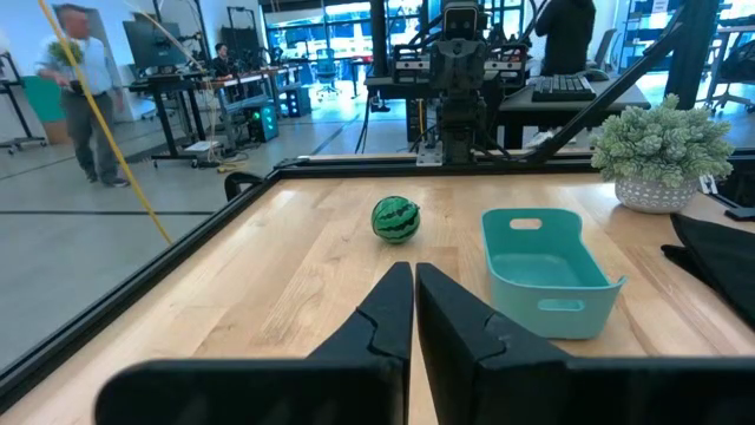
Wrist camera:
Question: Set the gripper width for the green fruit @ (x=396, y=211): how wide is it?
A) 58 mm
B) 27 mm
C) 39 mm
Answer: A

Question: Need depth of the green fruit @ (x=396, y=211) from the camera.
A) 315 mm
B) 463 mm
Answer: B

